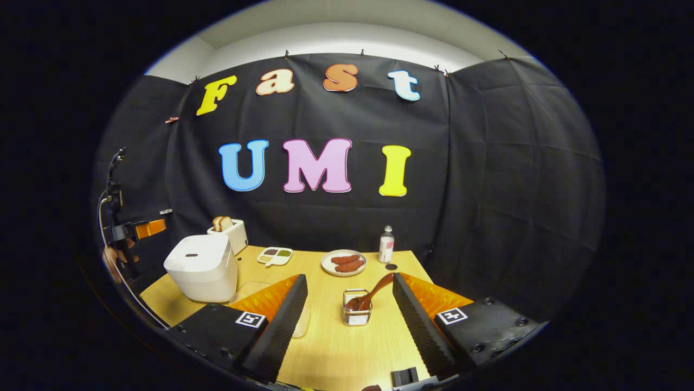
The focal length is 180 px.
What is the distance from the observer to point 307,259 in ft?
2.49

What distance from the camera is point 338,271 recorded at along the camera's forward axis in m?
0.65

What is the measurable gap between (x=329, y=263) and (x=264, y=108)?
0.97m

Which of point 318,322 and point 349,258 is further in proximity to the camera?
point 349,258

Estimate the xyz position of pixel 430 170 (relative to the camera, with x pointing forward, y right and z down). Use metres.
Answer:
(0.918, 0.486, -0.191)

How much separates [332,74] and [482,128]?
0.91m

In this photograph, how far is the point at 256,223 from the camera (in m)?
0.90

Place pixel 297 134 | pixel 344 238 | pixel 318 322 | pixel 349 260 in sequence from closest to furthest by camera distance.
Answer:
pixel 318 322 < pixel 349 260 < pixel 297 134 < pixel 344 238

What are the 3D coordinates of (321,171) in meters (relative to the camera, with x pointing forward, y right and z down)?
(0.871, -0.129, -0.161)

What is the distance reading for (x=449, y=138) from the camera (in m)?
0.89

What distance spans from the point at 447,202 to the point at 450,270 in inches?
18.49

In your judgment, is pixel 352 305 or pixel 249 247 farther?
pixel 249 247

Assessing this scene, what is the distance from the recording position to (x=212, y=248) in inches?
18.27

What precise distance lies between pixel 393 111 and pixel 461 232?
0.86 metres

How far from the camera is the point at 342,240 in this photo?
3.135 feet

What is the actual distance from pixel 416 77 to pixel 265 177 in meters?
1.17

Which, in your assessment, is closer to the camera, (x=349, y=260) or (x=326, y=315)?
(x=326, y=315)

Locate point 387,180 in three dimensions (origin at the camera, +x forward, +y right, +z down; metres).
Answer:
(0.908, 0.218, -0.117)

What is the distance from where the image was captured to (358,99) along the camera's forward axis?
31.70 inches

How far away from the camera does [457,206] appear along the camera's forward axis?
85.6 centimetres

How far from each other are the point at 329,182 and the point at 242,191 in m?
0.50

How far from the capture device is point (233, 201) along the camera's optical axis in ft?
2.82

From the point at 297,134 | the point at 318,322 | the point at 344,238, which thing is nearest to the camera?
the point at 318,322
